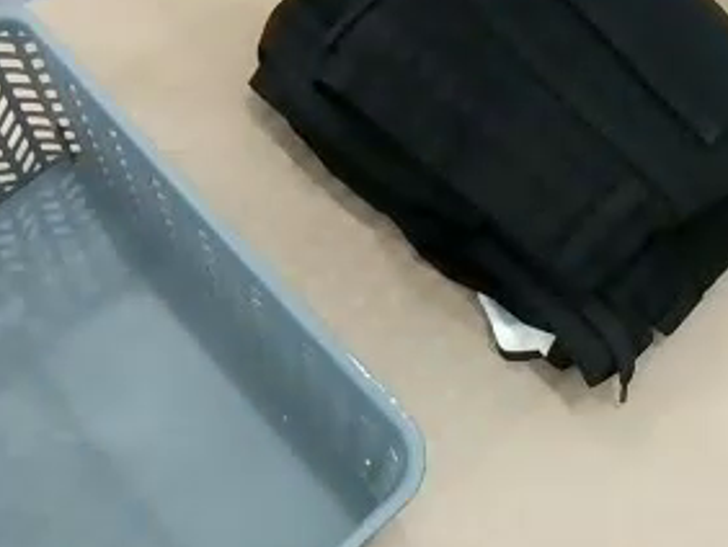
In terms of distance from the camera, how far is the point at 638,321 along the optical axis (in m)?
0.440

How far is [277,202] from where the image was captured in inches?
20.32

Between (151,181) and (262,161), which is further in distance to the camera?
(262,161)

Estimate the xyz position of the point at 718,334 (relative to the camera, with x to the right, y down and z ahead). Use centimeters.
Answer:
(19.4, 3.2, 48.3)

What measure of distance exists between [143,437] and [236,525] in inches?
2.59

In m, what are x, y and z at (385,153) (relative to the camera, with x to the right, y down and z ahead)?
(0.011, -0.062, 0.477)

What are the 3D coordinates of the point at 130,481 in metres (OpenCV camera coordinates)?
(-0.116, 0.104, 0.447)

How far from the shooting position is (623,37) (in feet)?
1.409

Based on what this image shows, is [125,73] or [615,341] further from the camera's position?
[125,73]

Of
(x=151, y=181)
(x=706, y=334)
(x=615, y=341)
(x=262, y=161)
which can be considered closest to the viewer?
(x=151, y=181)

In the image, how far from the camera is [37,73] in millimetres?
455

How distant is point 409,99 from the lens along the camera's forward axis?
1.419ft

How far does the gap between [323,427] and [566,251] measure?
140mm

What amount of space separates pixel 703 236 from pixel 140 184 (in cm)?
27.6

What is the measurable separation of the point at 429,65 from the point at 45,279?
0.237 m

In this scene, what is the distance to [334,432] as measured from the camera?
42.9 cm

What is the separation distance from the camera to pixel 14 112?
46.9 cm

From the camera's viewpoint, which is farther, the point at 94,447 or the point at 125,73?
the point at 125,73

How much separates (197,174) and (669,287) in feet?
0.873

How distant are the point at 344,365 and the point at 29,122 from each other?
0.250 m

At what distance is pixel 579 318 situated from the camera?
1.442ft

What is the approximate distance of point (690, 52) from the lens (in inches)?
16.95

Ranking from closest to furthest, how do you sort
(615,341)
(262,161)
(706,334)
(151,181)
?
(151,181) → (615,341) → (706,334) → (262,161)
